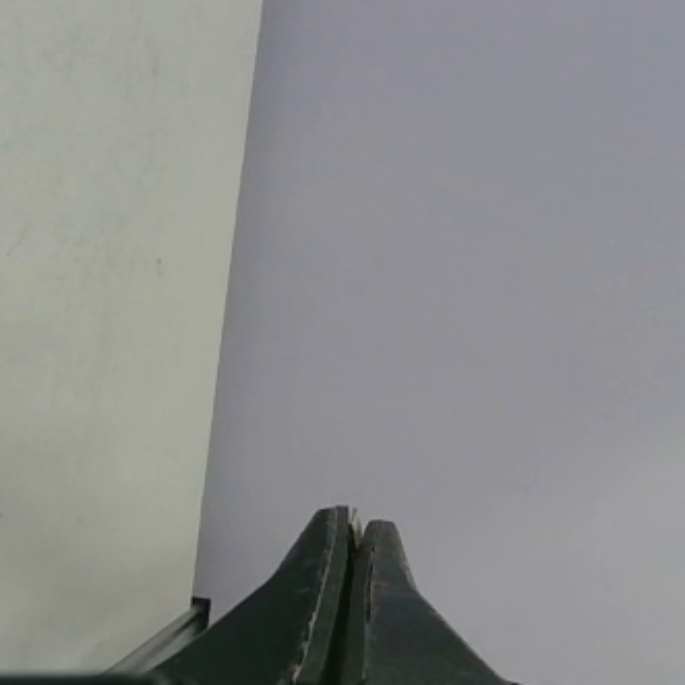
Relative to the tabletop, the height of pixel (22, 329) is 0.00 m.
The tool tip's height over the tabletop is 0.23 m.
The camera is 0.24 m above the tabletop.
